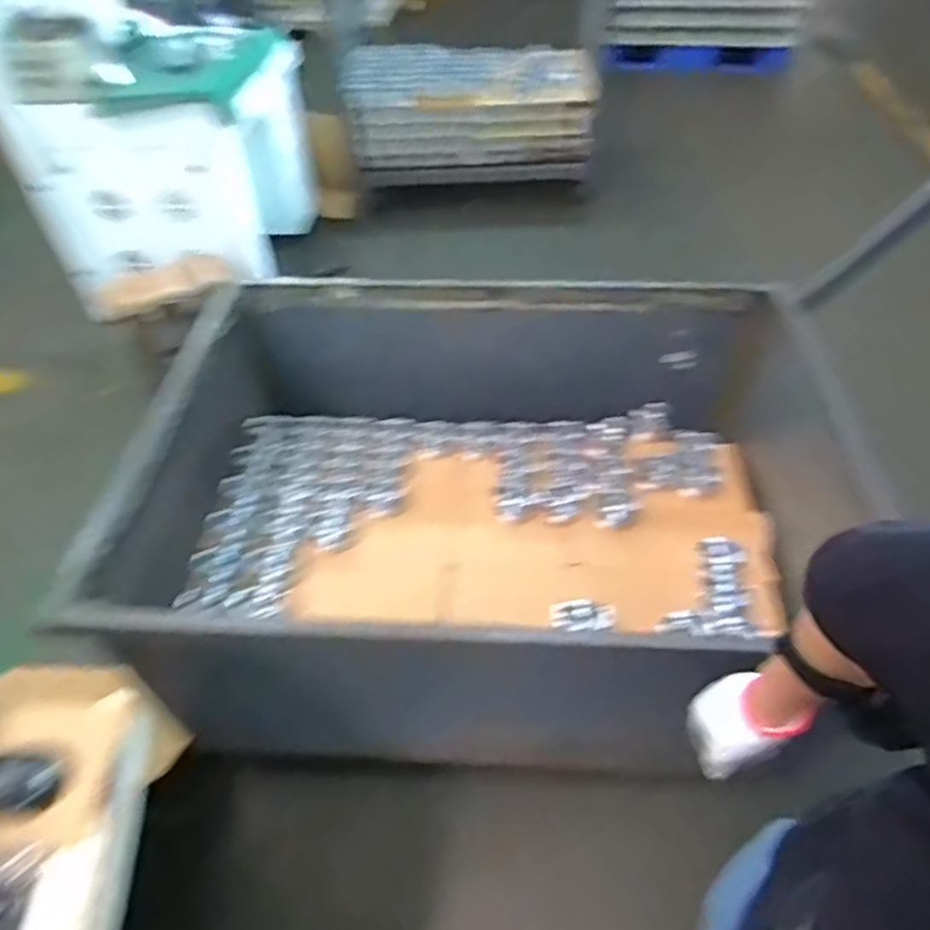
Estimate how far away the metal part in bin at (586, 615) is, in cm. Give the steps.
Edge pixels: (549, 616), (615, 614)
Real size: about 10.8 cm
Apparent size = sqrt((615 - 549)^2 + (616 - 614)^2) = 66 px
Focal length: about 660 px
Distance = focal length * real size / apparent size = 660 * 10.8 / 66 = 108.0 cm
